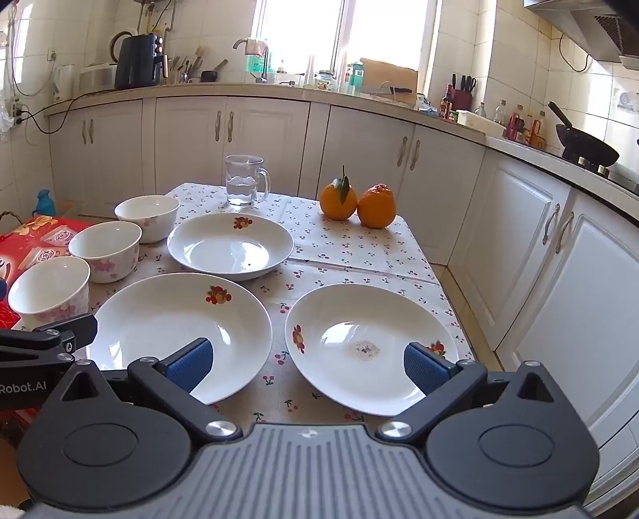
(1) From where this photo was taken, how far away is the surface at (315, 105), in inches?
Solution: Seen from the camera, the surface at (315, 105) lies at a depth of 44.0 inches.
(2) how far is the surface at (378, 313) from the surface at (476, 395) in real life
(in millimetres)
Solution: A straight line from the surface at (476, 395) to the surface at (378, 313) would be 271 millimetres long.
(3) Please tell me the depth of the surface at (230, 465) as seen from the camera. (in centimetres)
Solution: The surface at (230, 465) lies at roughly 4.5 centimetres from the camera.
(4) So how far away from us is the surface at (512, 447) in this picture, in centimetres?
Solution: The z-distance from the camera to the surface at (512, 447) is 4.1 centimetres.
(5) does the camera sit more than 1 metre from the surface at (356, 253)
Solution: No.
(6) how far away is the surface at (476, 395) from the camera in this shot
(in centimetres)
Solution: In this image, the depth of the surface at (476, 395) is roughly 7.4 centimetres.
